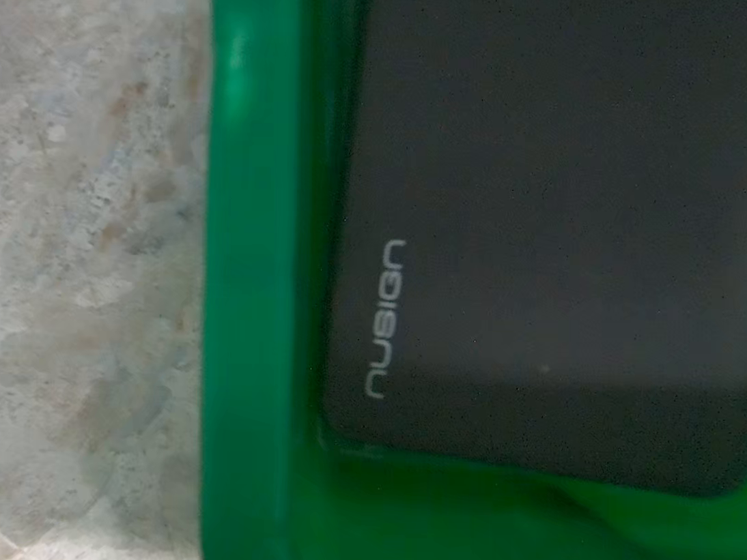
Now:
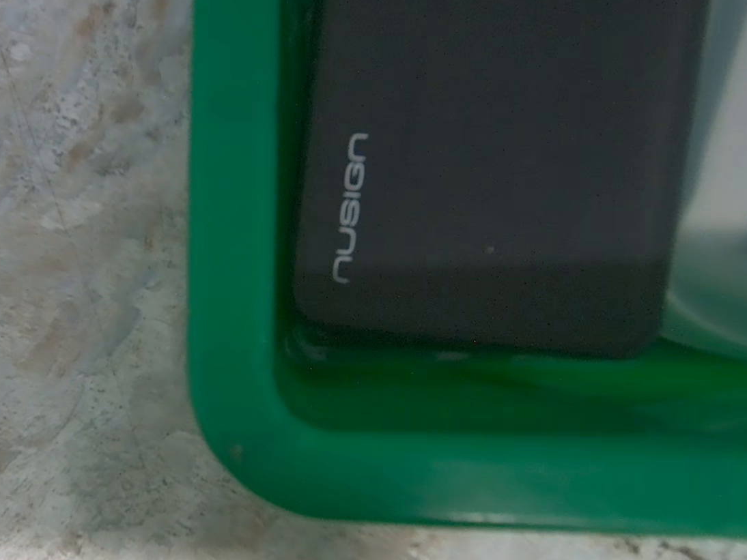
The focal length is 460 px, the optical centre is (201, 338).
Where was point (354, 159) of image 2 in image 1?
[390, 267]
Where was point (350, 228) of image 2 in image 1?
[385, 340]
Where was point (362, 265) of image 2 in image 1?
[399, 377]
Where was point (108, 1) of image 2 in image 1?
[142, 81]
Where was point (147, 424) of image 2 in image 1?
[176, 505]
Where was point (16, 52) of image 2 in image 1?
[53, 134]
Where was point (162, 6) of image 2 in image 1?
[194, 85]
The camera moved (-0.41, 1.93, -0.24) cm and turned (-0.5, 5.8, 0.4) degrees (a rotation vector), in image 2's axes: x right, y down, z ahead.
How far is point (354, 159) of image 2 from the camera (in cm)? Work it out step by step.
Match in image 1: (390, 267)
Lens distortion: small, but non-square pixels can throw off triangulation
Depth by eye ≈ 9.5 cm
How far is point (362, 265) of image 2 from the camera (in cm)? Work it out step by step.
Match in image 1: (399, 377)
Lens distortion: small
Without the rotation = (399, 377) rotated by (0.5, -5.8, -0.4) degrees = (346, 370)
Disparity in y = 370 - 265 = 105 px
Pixels from centre = 370 - 338 = 32 px
Depth = (focal length × move down - pixels from centre × move ahead) / disparity = (460 × 1.93 - 32 × (-0.24)) / 105 = (887.8 - (-7.68)) / 105 = 895.48 / 105 = 8.5 cm
